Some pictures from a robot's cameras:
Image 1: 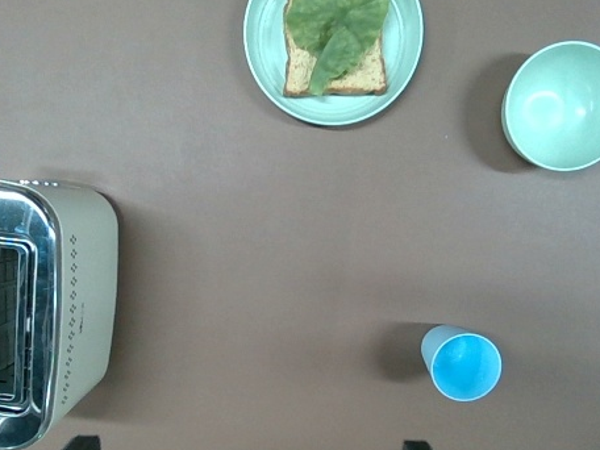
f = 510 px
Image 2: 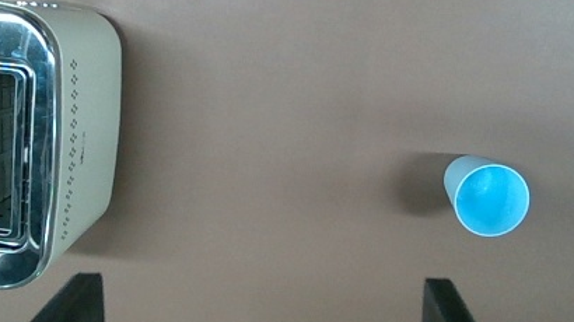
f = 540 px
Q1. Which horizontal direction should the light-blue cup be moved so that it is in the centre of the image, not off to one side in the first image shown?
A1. Left

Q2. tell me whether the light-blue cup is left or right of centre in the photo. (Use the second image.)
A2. Right

